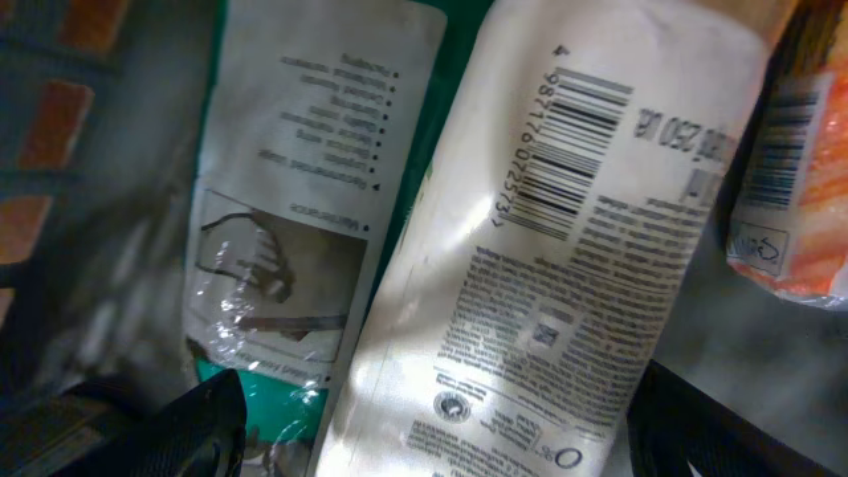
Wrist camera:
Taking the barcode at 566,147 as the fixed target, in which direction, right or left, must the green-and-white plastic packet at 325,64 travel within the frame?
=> Right.
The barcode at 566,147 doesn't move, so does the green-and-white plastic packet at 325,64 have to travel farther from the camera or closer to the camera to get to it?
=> Closer.
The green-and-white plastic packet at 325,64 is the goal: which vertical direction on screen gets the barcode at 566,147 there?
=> Up.
